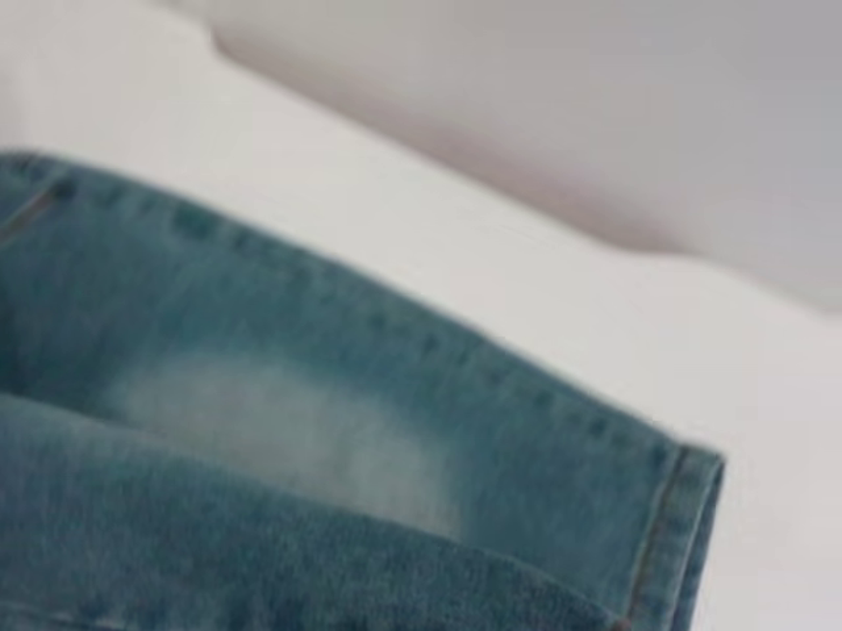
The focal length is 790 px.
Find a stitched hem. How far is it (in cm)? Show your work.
Pixel: (676, 526)
Edge pixels: (651, 535), (707, 548)
Apparent span = √((707 - 651)² + (548 - 535)²) = 57 px
True span ≈ 2.2 cm
Depth = focal length × true span / apparent span = 790 × 2.2 / 57 = 30.5 cm
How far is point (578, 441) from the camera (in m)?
0.350
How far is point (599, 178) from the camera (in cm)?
46.5
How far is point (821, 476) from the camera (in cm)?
34.7
